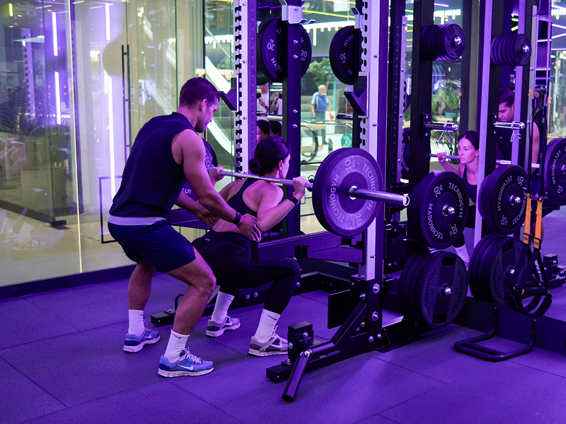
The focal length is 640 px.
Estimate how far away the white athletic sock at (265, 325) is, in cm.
349.3
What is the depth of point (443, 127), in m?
3.635
